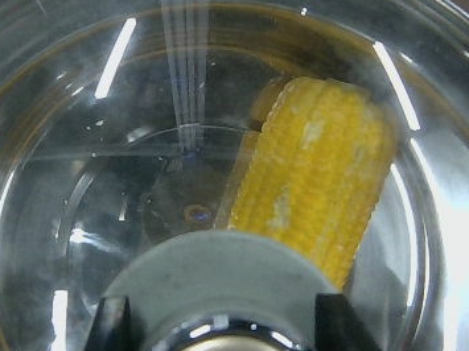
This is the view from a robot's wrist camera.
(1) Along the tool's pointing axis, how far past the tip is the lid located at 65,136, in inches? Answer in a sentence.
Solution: The forward distance from the fingertips along the gripper's axis to the lid located at 65,136 is 4 inches.
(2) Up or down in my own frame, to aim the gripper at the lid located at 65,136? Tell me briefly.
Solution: It's up in the gripper's frame.
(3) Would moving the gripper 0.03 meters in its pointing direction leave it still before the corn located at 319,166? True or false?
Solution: True.
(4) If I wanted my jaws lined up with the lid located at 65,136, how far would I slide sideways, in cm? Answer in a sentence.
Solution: To be in line with the lid located at 65,136, the fingertips should slide 6 centimeters left.
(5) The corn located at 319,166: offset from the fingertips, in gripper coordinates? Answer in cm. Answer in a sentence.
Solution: The gripper should go 4 centimeters right, 3 centimeters up and 7 centimeters forward.
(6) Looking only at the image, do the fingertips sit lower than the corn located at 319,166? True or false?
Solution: True.
